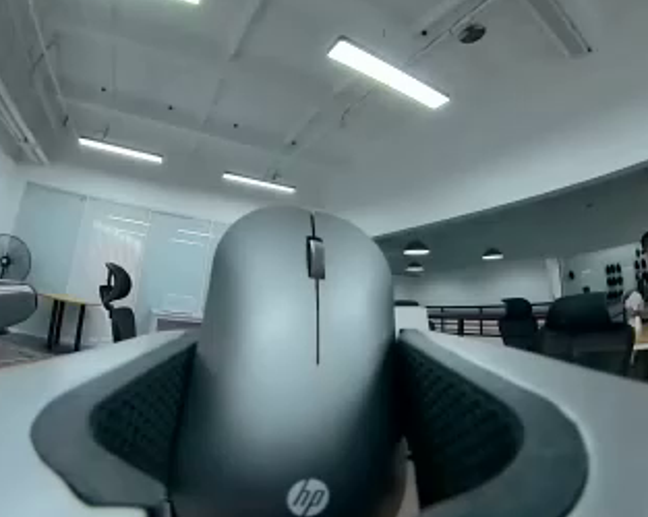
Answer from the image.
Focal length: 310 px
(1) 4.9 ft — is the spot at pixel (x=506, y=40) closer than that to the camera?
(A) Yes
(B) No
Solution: B
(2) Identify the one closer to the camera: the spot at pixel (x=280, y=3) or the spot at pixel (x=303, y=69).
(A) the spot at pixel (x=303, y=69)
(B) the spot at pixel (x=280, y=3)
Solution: B
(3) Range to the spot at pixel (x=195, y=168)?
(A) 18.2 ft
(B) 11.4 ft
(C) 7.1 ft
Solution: A
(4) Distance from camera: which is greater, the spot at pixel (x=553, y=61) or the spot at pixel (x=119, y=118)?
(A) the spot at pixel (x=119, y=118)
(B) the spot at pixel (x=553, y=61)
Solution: A
